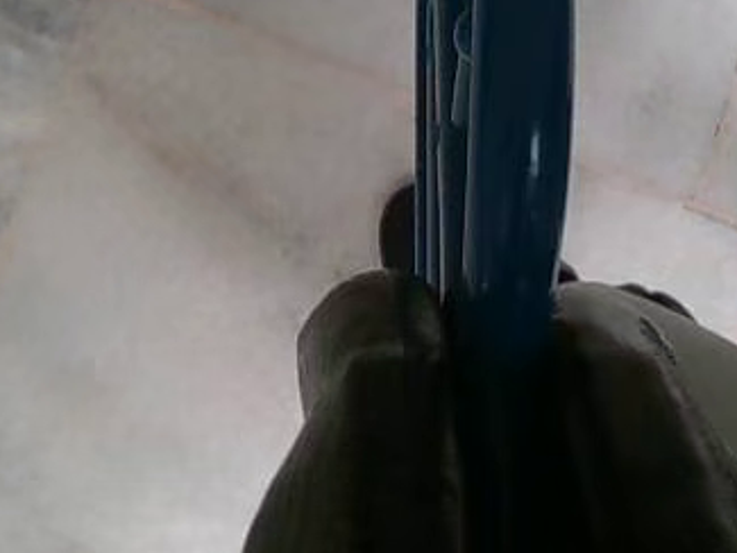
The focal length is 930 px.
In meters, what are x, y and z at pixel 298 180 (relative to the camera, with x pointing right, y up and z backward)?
(-0.046, 0.064, -0.613)

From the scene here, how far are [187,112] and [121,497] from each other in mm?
278

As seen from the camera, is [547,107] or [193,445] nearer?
[547,107]

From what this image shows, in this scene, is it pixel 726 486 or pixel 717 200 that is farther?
pixel 717 200

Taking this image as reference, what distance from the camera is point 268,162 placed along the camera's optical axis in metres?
0.61

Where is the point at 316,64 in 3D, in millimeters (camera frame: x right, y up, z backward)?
(-33, 137, -595)

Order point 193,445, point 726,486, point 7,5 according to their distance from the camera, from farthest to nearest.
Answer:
point 193,445 > point 7,5 > point 726,486

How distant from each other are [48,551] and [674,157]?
1.705 ft

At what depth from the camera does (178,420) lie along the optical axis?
65.8cm

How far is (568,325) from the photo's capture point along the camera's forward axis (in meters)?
0.08

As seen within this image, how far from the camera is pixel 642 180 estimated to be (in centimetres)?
60.7

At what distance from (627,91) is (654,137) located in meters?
0.04

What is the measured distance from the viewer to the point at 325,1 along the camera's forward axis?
586 mm

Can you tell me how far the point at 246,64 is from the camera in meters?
0.60

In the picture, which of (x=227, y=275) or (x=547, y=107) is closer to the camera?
(x=547, y=107)

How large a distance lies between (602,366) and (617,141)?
0.56 meters

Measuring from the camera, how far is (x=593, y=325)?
3.07 inches

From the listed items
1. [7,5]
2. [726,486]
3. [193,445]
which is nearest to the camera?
[726,486]

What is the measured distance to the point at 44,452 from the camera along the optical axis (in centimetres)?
66.6

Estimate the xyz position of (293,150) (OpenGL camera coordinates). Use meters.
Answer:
(-0.048, 0.083, -0.609)

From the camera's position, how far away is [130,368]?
649 mm

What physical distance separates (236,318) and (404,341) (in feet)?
1.86
